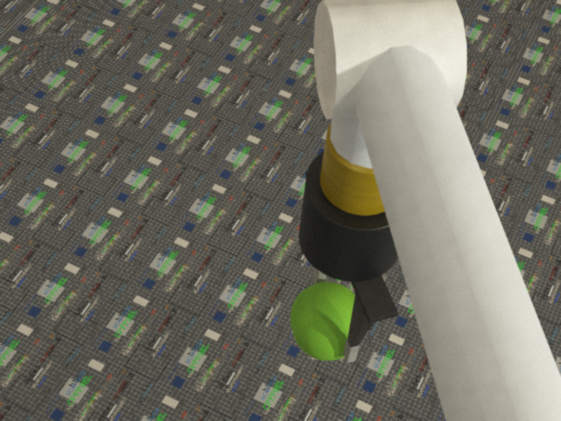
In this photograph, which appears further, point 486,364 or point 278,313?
point 278,313

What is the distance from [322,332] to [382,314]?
0.355ft

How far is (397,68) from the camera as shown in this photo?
0.521 metres

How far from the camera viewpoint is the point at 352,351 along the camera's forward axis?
0.768m

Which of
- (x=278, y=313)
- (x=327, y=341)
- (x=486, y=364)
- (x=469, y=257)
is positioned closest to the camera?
(x=486, y=364)

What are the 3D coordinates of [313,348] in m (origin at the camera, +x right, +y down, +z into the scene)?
(0.026, 0.109, 0.785)

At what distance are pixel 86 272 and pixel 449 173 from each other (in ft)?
4.931

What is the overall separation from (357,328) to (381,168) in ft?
0.834

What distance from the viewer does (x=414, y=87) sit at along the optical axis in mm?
512

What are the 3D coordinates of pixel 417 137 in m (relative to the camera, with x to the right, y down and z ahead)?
(0.067, -0.036, 0.488)

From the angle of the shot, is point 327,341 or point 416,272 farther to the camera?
point 327,341

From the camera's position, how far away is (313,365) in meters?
1.805

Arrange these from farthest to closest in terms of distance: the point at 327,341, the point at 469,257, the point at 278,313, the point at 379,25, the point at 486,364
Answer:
the point at 278,313 → the point at 327,341 → the point at 379,25 → the point at 469,257 → the point at 486,364

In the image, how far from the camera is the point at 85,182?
6.659 feet

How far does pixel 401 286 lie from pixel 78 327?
61.7 centimetres

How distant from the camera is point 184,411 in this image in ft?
5.701

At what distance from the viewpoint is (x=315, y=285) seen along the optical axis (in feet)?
2.624

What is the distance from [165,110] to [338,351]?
4.737ft

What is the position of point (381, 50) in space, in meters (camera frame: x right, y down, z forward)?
(0.054, -0.085, 0.532)

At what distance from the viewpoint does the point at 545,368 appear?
405 mm

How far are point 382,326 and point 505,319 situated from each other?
4.792 feet

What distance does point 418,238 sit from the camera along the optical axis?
0.456 metres
